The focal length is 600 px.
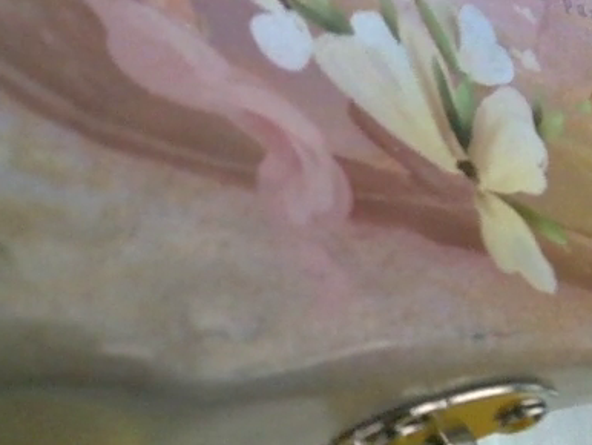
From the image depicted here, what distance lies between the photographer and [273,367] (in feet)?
0.104

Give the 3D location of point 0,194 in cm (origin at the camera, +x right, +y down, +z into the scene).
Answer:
(-1.3, -0.1, 2.7)

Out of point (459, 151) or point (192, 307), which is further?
point (459, 151)

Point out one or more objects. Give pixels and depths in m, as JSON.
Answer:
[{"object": "metal hasp", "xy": [451, 428], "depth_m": 0.050}]

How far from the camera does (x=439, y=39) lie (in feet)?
0.188

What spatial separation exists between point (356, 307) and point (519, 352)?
0.050 ft

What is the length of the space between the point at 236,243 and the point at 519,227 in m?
0.028

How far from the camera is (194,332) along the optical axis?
0.029 m

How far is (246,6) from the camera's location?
0.043 metres

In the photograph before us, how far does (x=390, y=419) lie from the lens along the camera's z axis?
0.141ft

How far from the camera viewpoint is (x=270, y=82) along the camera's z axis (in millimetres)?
41

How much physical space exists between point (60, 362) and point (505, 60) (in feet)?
0.179

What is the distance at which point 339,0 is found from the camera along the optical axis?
50 millimetres

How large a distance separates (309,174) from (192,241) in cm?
1.0

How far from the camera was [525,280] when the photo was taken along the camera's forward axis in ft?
0.155

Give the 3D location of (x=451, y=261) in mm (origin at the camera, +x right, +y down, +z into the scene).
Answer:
(11, 3, 43)
